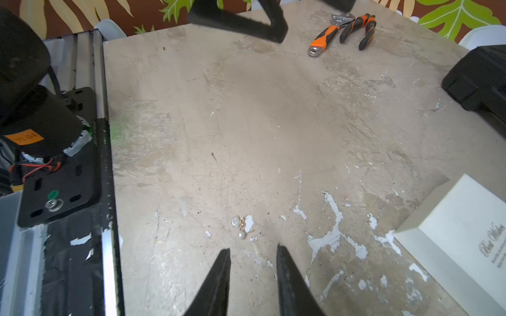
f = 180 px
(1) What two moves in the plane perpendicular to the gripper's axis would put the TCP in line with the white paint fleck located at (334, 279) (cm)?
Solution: right: 7.7 / down: 8.3
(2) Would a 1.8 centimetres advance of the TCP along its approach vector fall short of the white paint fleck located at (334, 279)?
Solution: yes
